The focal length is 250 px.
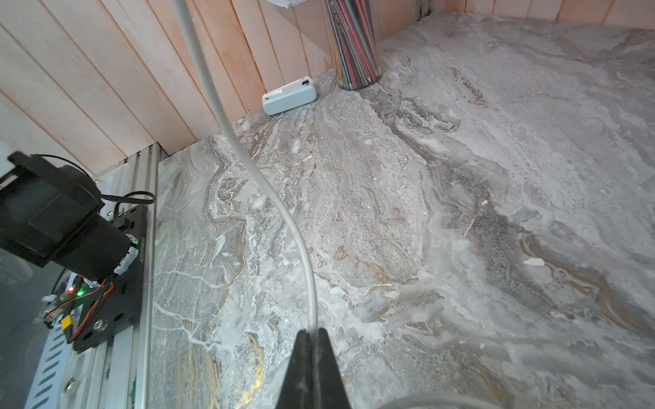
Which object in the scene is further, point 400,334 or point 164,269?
point 164,269

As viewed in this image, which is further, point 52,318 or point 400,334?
point 52,318

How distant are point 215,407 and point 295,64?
617mm

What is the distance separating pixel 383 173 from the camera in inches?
12.06

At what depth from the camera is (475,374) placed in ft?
0.564

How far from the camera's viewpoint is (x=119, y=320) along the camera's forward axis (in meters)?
0.251

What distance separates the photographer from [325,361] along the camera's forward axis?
0.075 metres

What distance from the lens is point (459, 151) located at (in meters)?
0.298

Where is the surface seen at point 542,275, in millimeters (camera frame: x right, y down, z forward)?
(162, 50, 200)

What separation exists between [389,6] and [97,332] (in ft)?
2.550

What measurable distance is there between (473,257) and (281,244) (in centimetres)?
18.5

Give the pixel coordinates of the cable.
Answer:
(263, 184)

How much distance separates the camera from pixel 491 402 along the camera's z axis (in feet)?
0.532

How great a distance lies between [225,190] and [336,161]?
17.0 centimetres

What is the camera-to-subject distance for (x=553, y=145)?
27.2 centimetres

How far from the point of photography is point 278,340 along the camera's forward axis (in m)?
0.212

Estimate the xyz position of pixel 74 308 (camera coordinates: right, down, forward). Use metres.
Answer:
(-0.307, 0.119, 0.279)

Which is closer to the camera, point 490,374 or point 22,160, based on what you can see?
point 490,374
